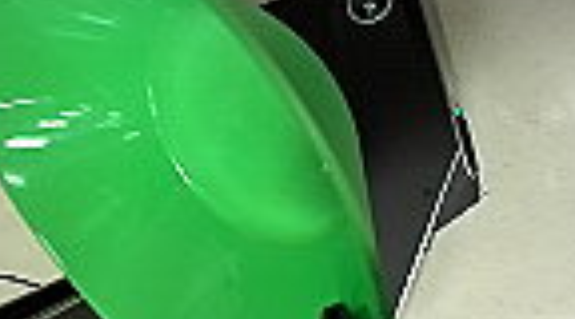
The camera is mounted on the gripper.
Q1. please estimate depth for the point at (61,45)
Answer in mm. Reply in plain English.
A1. 179 millimeters from the camera.

Q2. How far is the point at (313,25) from where the picture was taken? Answer in mm. Reply in plain English.
A2. Looks like 473 millimeters.

Q3. When you look at this picture and think about how far things are from the camera, which would you say is nearer, the point at (413,29) or the point at (5,5)? Reply in plain English.
A3. The point at (5,5) is the nearer one.

Q4. What's the distance from my viewpoint to the point at (385,93)? Answer in mm. Reply in plain English.
A4. Depth: 441 millimeters.

Q5. What is the depth value of the point at (73,185)? Answer in mm. Reply in plain English.
A5. 197 millimeters.

Q6. What distance is there between the point at (413,29) and the point at (5,5)? Answer in mm. Reply in plain English.
A6. Roughly 392 millimeters in a straight line.

Q7. Please report the distance between the lens and the point at (369,269). Answer in mm. Reply in plain English.
A7. Roughly 103 millimeters from the viewpoint.

